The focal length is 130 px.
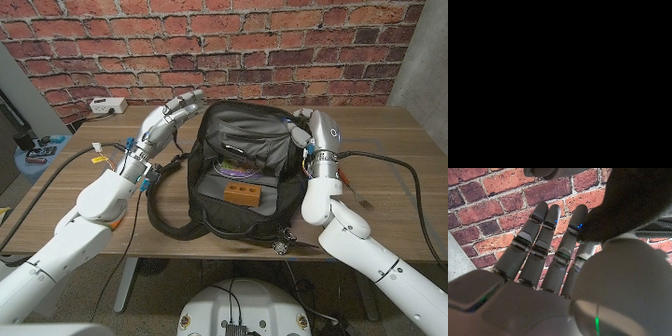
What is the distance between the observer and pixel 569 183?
51.8 centimetres

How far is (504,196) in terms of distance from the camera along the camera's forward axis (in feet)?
1.780

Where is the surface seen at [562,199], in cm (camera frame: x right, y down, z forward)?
(1.2, -19.0, 54.3)

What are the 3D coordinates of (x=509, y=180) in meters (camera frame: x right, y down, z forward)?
(-0.190, -0.247, 0.517)

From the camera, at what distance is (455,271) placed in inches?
27.45

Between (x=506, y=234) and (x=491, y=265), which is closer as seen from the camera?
(x=506, y=234)

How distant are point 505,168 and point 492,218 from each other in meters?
0.193

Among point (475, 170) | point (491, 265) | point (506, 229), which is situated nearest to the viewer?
point (475, 170)

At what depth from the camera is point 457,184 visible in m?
0.518

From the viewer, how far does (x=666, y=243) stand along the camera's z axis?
0.611 meters

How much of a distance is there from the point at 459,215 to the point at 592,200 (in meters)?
0.556

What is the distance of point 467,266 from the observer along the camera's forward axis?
2.564 ft

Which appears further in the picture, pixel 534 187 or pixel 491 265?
pixel 491 265

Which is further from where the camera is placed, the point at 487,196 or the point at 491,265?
the point at 491,265

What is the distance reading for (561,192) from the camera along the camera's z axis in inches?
20.95

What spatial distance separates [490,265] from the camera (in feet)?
2.276

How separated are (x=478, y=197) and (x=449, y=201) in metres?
0.118

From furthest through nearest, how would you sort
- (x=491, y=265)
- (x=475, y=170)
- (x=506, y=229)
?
(x=491, y=265), (x=506, y=229), (x=475, y=170)

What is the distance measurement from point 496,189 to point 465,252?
0.335m

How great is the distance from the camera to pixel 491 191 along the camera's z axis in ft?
1.751

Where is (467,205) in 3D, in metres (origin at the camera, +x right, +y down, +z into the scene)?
(-0.379, -0.175, 0.554)

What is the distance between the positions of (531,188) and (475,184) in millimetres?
212

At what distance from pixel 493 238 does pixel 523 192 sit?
0.244 m
